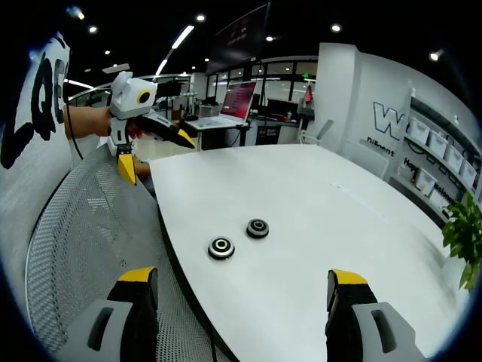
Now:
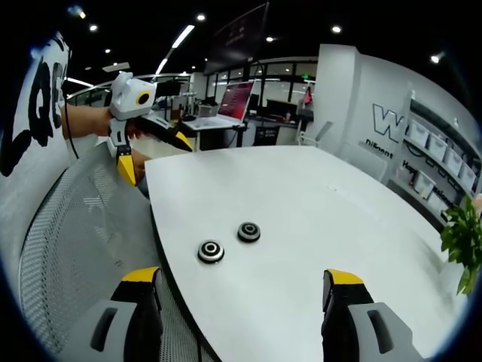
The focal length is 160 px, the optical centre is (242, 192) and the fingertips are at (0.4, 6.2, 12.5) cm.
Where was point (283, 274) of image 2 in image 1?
[292, 270]
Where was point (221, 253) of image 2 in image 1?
[231, 249]
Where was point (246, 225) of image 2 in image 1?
[255, 222]
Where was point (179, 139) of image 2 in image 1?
[181, 136]
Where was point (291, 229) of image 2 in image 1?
[298, 226]
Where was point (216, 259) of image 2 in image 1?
[226, 255]
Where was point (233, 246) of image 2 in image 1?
[242, 242]
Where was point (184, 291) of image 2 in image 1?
[196, 288]
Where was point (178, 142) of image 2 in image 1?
[181, 140]
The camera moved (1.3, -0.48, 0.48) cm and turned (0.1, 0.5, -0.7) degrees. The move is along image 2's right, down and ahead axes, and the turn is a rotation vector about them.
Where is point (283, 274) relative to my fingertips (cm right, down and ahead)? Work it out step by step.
In image 1: (292, 270)
Lens distortion: too large to triangulate
Depth by eye ~ 23.9 cm
Right of the camera ~ 7.0 cm
Down from the camera ~ 13.8 cm
From the fingertips = (right, down, depth) - fingertips = (7.0, 13.8, 23.9) - (0.4, 6.2, 12.5) = (6.6, 7.6, 11.4) cm
Between the fingers? no
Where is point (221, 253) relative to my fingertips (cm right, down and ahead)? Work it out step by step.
In image 1: (231, 249)
Lens distortion: small
Without the rotation = (231, 249) rotated by (-0.1, -0.5, 0.7) degrees = (229, 249)
Shift in x = 229 - 221 = 8 px, too small to triangulate
Depth by eye ~ 24.4 cm
Right of the camera ~ -3.4 cm
Down from the camera ~ 9.8 cm
From the fingertips = (right, down, depth) - fingertips = (-3.4, 9.8, 24.4) - (0.4, 6.2, 12.5) = (-3.8, 3.6, 11.9) cm
Between the fingers? no
